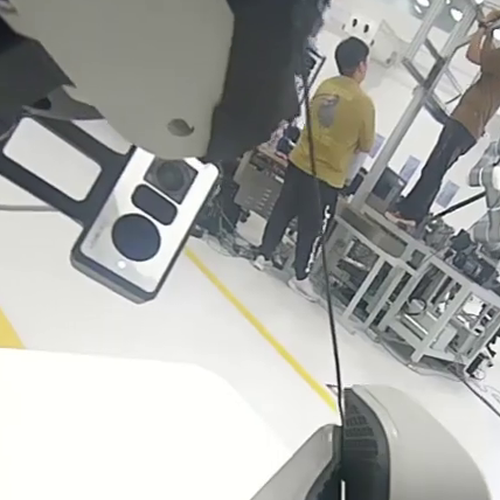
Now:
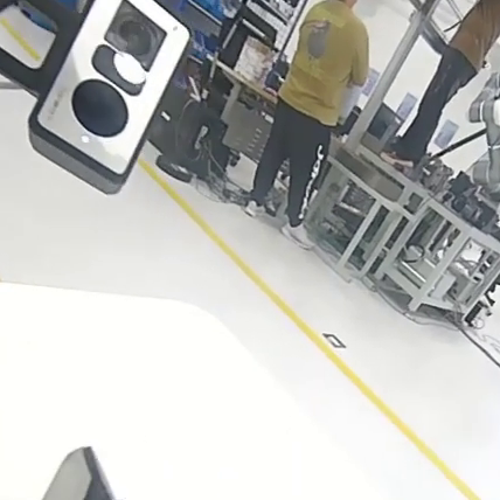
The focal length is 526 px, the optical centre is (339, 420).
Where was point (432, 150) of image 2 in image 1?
[434, 210]
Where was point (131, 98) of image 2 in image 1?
[164, 227]
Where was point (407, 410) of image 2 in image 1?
hidden
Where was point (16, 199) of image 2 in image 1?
[35, 253]
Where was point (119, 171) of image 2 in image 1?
[151, 290]
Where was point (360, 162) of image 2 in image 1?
[365, 221]
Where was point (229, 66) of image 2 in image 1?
hidden
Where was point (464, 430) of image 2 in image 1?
hidden
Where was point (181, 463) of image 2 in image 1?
out of view
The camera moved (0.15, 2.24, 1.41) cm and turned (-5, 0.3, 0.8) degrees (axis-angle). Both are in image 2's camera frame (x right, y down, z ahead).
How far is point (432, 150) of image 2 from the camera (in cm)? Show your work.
Match in image 1: (434, 210)
Lens distortion: small
Corrected for the turn = (434, 210) rotated by (5, -0.3, -0.8) degrees = (432, 154)
Parallax in y = 154 - 150 = 4 px, too small to triangulate
Depth ~ 411.9 cm
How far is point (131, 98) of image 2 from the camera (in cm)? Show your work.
Match in image 1: (164, 227)
Lens distortion: small
Corrected for the turn = (164, 227) rotated by (5, -0.3, -0.8) degrees = (151, 175)
Parallax in y = 175 - 98 = 77 px
Pixels from centre = 175 - 420 = -245 px
Depth = (focal length * move down - pixels from centre * move ahead) / parallax = (526 * 2.24 - (-245) * 1.41) / 77 = (1178.24 - (-345.45)) / 77 = 1523.69 / 77 = 19.8 cm
